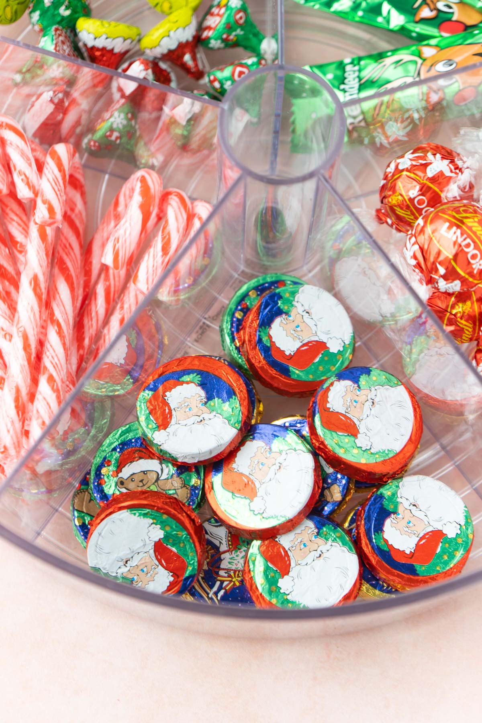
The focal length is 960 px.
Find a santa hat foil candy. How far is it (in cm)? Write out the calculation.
Pixel: (147, 542)
Opposite edges: (91, 526), (204, 558)
Size in the image = √((204 - 91)² + (558 - 526)²) = 117 px
Real size ≈ 3.6 cm
Distance = focal length · real size / size in the image = 960 · 3.6 / 117 = 29.5 cm
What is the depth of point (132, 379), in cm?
32.4
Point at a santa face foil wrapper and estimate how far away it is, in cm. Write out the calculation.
Pixel: (414, 533)
Opposite edges: (358, 540), (472, 524)
Size in the image = √((472 - 358)² + (540 - 524)²) = 115 px
Real size ≈ 3.7 cm
Distance = focal length · real size / size in the image = 960 · 3.7 / 115 = 30.9 cm
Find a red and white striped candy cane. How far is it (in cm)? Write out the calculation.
Pixel: (61, 304)
Opposite edges: (33, 441), (72, 148)
Size in the image = √((72 - 33)² + (441 - 148)²) = 296 px
Real size ≈ 10.0 cm
Distance = focal length · real size / size in the image = 960 · 10.0 / 296 = 32.4 cm
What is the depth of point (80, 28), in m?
0.356
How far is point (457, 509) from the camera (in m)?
0.307
